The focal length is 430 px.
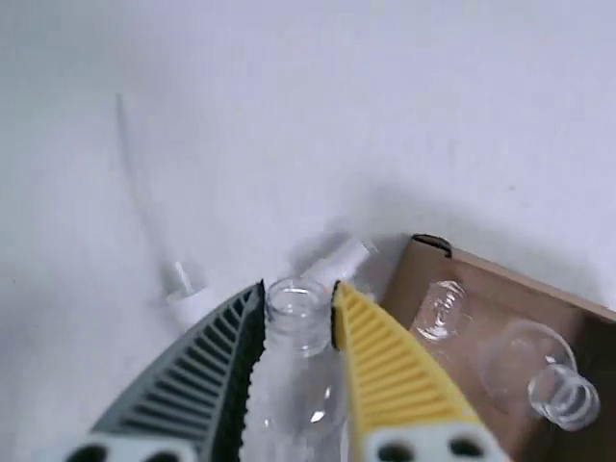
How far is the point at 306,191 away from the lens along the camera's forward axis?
0.236 m

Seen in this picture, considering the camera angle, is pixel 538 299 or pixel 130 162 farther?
pixel 538 299

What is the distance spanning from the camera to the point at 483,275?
258 millimetres

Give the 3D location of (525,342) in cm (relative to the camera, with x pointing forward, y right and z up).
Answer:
(26.6, 13.1, -6.7)

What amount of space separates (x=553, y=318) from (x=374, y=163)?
0.487 feet

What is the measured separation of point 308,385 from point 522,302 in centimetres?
13.8

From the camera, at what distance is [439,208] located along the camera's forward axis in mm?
250

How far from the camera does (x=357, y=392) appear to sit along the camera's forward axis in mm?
93

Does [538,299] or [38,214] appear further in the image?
[538,299]

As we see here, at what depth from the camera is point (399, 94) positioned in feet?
0.785

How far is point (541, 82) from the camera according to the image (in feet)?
0.824

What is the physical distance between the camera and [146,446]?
7.7 cm

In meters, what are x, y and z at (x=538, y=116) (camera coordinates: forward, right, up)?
(0.253, 0.133, 0.067)

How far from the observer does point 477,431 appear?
0.263ft

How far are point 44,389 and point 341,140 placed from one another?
202 mm

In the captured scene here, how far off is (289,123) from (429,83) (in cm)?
8.2

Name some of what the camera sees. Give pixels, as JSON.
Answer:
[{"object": "clear open bottle", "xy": [295, 384]}]
